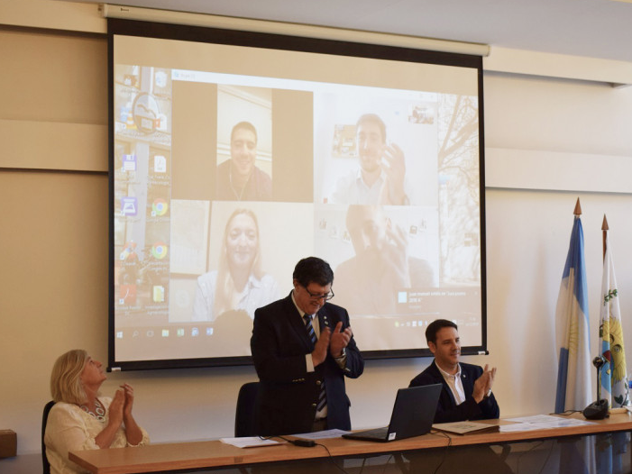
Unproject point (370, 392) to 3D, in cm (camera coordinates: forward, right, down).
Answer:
(572, 37, 103)

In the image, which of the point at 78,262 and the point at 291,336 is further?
the point at 78,262

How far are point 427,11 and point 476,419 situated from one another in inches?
97.9

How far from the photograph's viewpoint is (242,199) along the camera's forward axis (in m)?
5.33

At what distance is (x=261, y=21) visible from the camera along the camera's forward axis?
541 centimetres

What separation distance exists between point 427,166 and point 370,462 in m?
2.70

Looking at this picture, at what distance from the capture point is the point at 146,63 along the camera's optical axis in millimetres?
5100

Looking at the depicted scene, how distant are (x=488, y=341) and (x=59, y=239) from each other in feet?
9.80

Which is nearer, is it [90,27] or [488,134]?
[90,27]

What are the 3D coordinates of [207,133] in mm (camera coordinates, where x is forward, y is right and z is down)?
(5260, -652, -622)

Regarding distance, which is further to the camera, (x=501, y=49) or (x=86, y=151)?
(x=501, y=49)

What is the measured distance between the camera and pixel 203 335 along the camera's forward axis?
5.18 metres

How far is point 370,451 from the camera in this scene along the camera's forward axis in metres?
3.53

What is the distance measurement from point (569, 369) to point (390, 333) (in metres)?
1.37

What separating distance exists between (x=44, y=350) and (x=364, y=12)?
108 inches

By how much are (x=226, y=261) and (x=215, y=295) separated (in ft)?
0.70

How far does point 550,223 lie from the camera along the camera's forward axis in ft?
21.0

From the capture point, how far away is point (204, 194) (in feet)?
17.1

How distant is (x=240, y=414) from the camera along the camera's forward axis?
14.7 ft

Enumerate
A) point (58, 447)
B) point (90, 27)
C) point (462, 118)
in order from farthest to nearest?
point (462, 118), point (90, 27), point (58, 447)

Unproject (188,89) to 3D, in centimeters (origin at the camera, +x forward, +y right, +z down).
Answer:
(522, -76, -88)

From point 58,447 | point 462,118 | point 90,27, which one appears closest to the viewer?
point 58,447

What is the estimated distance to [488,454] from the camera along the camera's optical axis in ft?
12.8
